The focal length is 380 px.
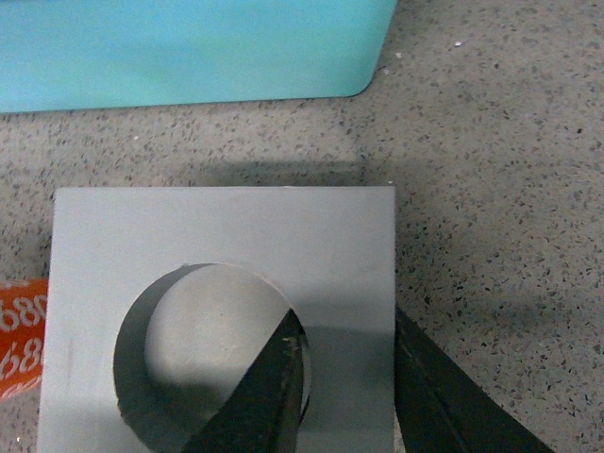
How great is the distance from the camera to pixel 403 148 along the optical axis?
16.7 cm

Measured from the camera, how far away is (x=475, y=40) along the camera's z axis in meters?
0.17

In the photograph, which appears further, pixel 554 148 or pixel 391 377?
pixel 554 148

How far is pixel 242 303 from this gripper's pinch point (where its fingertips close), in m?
0.03

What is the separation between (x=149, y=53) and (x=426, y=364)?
0.373 ft

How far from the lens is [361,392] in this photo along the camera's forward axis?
87 mm

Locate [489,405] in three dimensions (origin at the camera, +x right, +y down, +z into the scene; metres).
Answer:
(0.033, 0.030, 0.065)

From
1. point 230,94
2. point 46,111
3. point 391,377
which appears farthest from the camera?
point 46,111

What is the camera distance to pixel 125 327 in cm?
9.4

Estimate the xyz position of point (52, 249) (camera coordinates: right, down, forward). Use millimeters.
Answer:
(-64, 5, 96)

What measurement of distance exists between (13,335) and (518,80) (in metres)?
0.22

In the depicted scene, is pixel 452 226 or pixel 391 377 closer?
pixel 391 377

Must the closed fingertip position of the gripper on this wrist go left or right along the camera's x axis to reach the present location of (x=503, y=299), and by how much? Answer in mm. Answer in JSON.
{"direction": "right", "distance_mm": 78}

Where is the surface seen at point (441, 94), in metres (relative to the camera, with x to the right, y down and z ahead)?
(0.062, -0.061, 0.167)

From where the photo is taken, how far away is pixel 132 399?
0.315 feet

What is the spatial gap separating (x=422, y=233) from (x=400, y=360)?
9.1cm

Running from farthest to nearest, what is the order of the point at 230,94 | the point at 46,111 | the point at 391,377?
the point at 46,111, the point at 230,94, the point at 391,377

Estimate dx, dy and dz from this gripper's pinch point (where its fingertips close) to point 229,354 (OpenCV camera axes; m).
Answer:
(-0.028, 0.011, 0.002)

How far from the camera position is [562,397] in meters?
0.15

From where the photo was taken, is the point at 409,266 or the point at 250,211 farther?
the point at 409,266

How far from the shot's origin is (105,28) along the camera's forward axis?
3.86 inches

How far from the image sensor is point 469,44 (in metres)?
0.17

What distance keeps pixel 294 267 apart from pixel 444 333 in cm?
10.0

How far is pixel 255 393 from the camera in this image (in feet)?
0.22

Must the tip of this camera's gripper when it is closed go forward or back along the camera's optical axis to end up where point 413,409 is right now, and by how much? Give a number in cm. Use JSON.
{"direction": "back", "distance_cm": 2.4}

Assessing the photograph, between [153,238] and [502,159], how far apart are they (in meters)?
0.15

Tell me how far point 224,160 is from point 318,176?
44 mm
